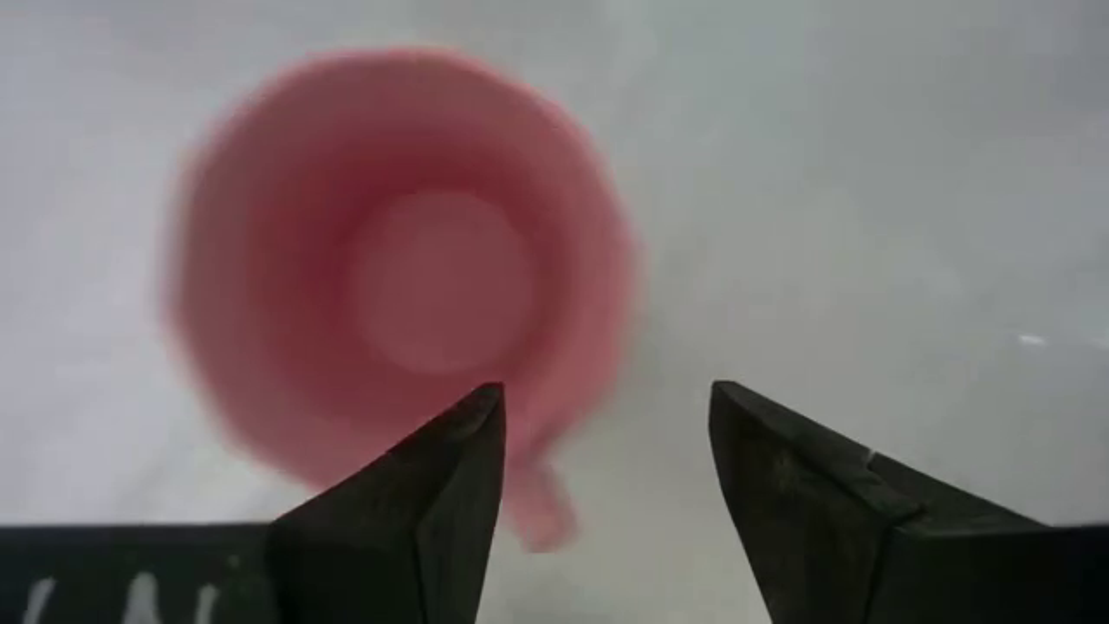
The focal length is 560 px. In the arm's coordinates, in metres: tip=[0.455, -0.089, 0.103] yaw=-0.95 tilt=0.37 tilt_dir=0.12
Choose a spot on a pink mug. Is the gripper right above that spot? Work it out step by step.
Pink mug: pixel (406, 248)
Spot straight below the gripper: (537, 361)
Offset right in the image ~ -0.047 m
Offset up in the image ~ 0.041 m
Image right, in the arm's axes = (cos(yaw), sin(yaw)) = (cos(-0.95), sin(-0.95)) = (0.582, -0.813)
Image up, in the arm's axes = (-sin(yaw), cos(yaw)) = (0.813, 0.582)
Move = offset right * image right + offset up * image up = -0.047 * (0.582, -0.813) + 0.041 * (0.813, 0.582) = (0.006, 0.062) m
New position = tip + move = (0.455, -0.089) + (0.006, 0.062) = (0.461, -0.027) m
Distance to move = sqrt(0.006**2 + 0.062**2) = 0.062 m
Lined up (within 0.02 m)? 0.062 >= 0.02, so no
